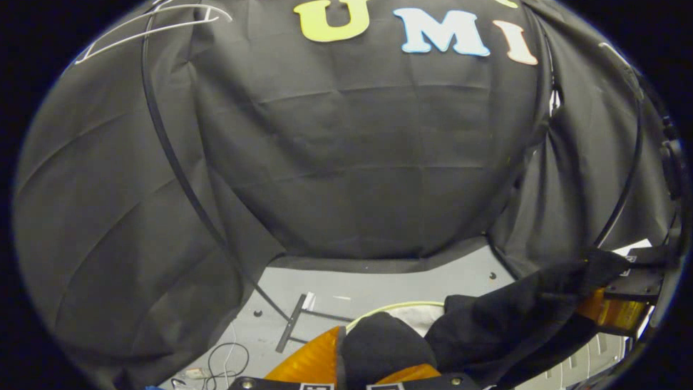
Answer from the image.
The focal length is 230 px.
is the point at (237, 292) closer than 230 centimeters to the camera Yes.
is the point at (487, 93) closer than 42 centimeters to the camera No.
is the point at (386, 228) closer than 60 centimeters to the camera No.
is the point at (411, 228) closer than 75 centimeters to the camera No.
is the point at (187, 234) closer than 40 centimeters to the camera No.
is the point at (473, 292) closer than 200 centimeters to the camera Yes.
